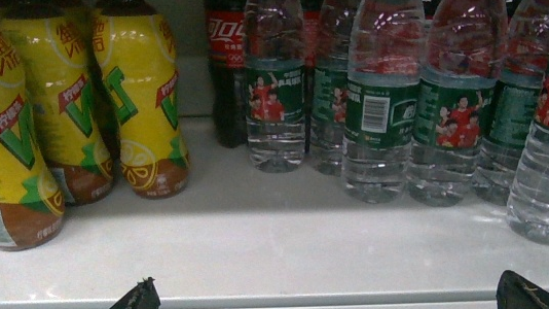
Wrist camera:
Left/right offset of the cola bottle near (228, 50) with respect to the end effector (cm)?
7.1 cm to the left.

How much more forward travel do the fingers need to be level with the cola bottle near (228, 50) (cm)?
40.2 cm.

